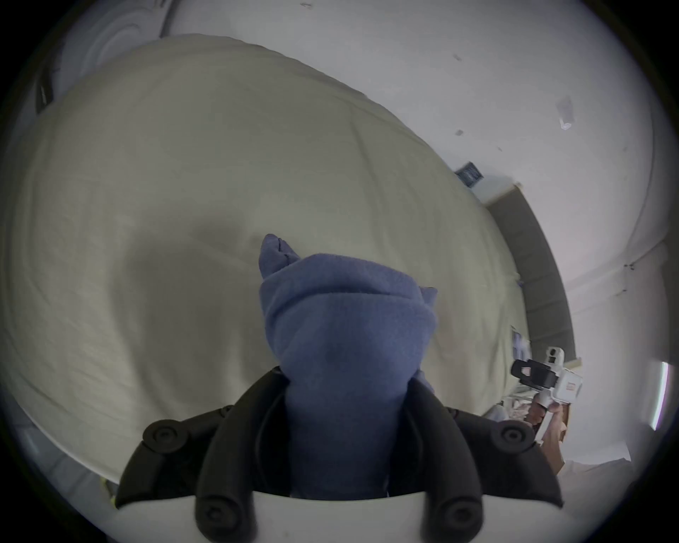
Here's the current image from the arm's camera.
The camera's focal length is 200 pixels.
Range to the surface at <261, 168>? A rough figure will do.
22 cm.
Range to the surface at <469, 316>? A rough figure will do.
39 cm.
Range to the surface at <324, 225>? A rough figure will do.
24 cm.
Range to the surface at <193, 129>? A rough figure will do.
18 cm.
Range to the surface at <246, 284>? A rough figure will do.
17 cm.
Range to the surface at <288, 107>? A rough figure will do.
30 cm.
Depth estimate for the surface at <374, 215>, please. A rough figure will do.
30 cm.
